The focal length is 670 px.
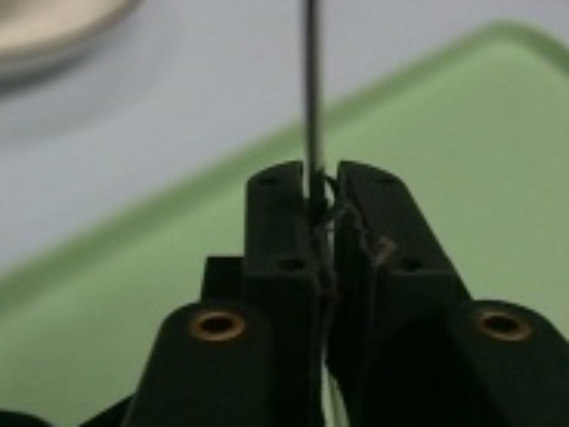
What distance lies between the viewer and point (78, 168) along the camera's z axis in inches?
8.88

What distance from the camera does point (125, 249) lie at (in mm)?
206

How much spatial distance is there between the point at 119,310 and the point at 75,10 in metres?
0.12

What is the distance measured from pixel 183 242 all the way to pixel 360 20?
185mm

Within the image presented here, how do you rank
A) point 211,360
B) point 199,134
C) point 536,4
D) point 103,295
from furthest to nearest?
1. point 536,4
2. point 199,134
3. point 103,295
4. point 211,360

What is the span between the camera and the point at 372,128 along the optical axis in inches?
11.38

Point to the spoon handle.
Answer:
(313, 26)

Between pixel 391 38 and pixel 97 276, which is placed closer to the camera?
pixel 97 276

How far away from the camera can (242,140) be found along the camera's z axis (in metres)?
0.26

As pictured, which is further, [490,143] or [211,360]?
[490,143]

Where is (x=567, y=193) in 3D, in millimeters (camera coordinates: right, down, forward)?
(127, -9, 306)

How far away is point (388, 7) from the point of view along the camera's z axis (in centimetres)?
36.6

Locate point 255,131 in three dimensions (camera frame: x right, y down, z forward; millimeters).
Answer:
(-12, -33, 266)

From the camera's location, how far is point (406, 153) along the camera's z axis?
0.28 metres

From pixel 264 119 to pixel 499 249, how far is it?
0.348 ft

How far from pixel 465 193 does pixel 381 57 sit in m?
0.09

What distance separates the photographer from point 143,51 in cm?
27.5

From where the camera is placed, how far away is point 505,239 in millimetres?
270
